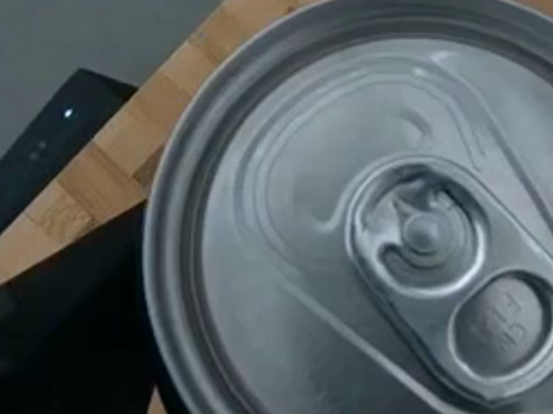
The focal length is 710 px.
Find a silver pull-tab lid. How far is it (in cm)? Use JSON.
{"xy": [464, 279], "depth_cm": 7.0}
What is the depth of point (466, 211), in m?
0.073
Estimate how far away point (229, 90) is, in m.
0.080
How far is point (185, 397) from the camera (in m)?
0.068
